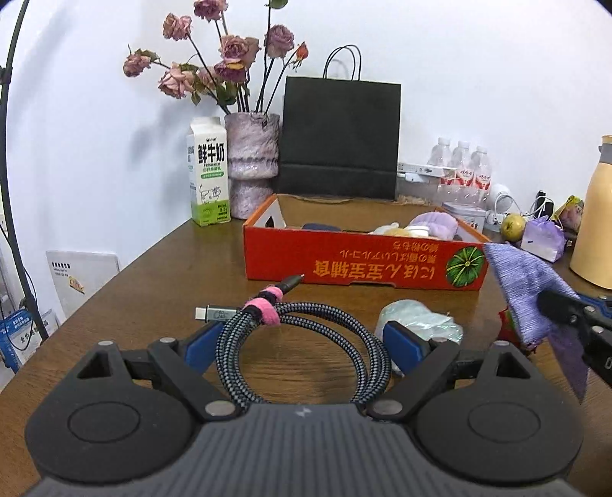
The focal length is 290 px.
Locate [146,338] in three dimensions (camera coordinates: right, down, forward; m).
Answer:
(-0.154, 0.082, 0.240)

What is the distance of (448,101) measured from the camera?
0.614 metres

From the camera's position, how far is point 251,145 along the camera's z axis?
56.4 cm

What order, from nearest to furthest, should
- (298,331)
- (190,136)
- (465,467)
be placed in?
(465,467), (298,331), (190,136)

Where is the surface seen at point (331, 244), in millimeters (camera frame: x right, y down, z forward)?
(31, -12, 333)

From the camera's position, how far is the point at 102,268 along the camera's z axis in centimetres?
81.5

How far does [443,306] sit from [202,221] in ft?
1.601

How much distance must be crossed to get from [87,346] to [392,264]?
1.166 ft

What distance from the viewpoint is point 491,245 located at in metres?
0.186

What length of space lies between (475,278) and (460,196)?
1.345 ft

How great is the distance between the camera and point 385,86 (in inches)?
20.22

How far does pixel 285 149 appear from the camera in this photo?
1.907ft

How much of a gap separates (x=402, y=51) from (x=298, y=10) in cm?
29.2

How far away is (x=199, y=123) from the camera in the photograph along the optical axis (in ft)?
1.738

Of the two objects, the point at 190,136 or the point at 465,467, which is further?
the point at 190,136

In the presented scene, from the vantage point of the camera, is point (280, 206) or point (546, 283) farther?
point (280, 206)

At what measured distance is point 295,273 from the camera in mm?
354
